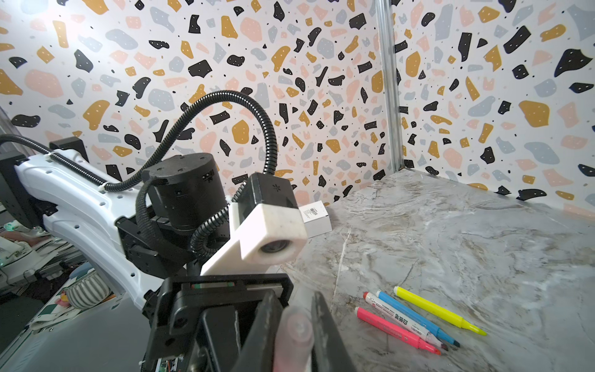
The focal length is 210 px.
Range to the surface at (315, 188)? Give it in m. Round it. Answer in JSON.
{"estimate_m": 0.76}
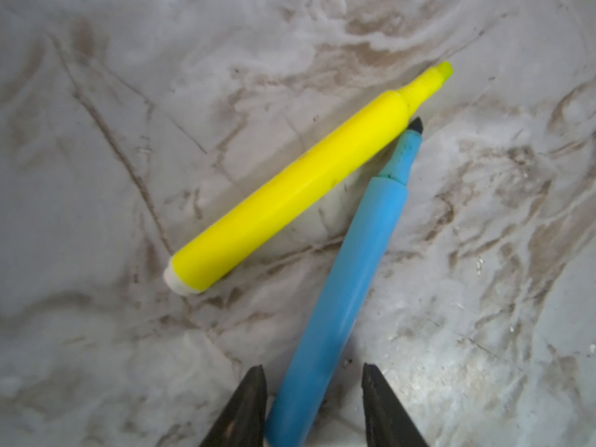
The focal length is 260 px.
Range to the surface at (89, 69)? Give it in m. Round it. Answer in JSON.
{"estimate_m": 0.10}
